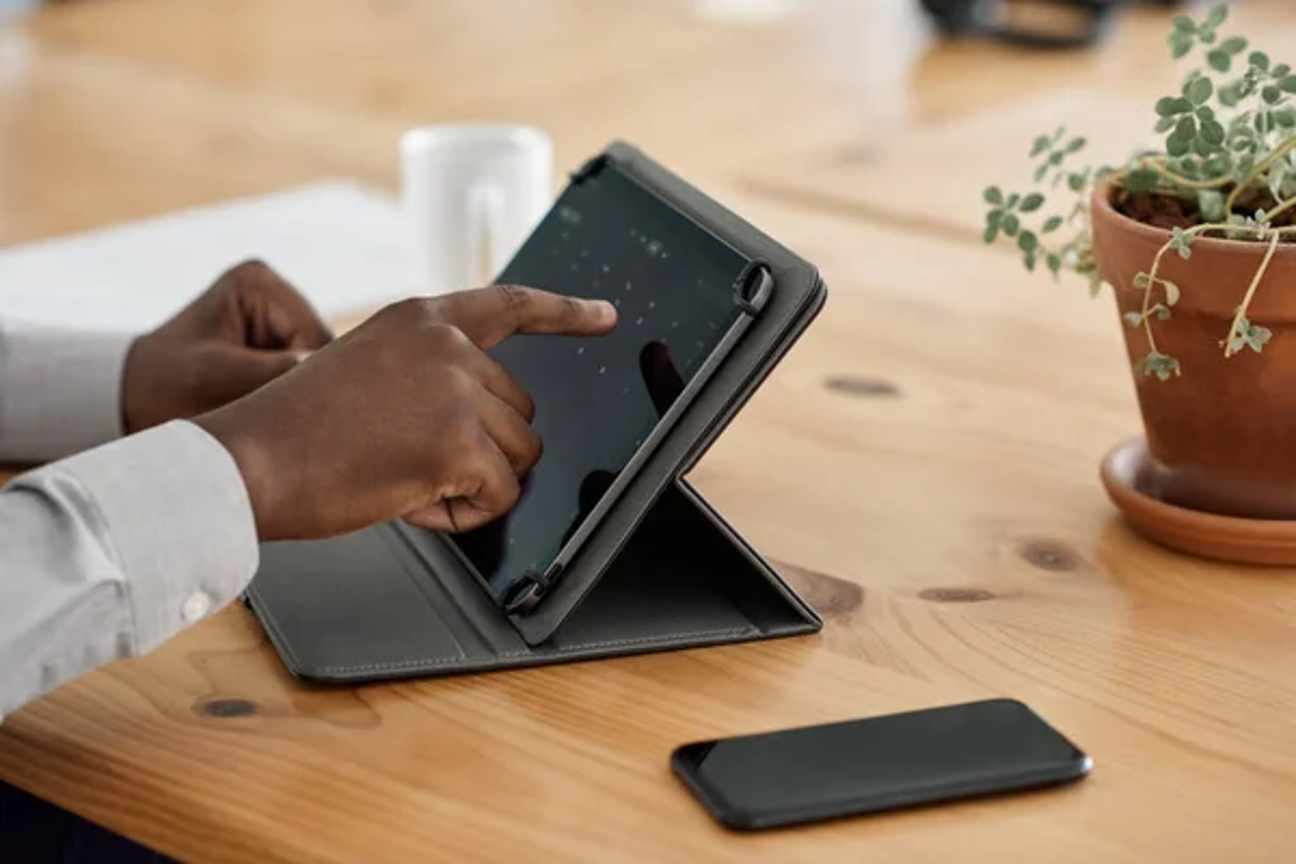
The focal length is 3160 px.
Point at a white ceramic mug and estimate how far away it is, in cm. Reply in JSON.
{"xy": [471, 199], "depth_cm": 185.2}
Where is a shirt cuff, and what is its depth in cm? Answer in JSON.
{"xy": [171, 523], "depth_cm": 125.6}
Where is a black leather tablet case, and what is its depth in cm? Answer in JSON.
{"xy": [610, 575], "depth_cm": 136.3}
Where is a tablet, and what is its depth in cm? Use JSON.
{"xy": [608, 370], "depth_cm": 136.4}
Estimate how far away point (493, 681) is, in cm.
129.7
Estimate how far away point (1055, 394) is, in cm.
164.7
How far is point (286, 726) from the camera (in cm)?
125.9
